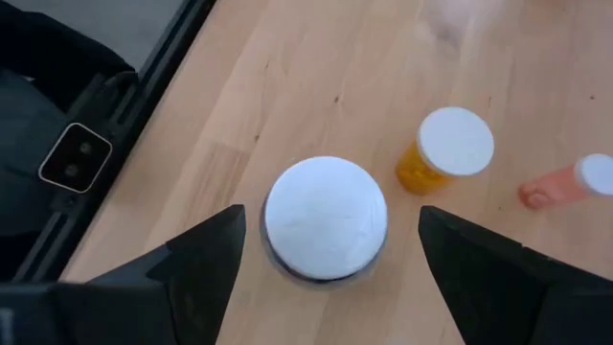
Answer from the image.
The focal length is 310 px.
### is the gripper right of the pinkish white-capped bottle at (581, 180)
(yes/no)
no

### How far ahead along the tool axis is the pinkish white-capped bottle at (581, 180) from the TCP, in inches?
Still 3.1 in.

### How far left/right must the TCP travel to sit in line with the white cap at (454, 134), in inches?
Should be 3.1 in to the right.

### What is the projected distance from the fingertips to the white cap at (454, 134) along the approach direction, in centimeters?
The white cap at (454, 134) is 8.5 cm ahead.

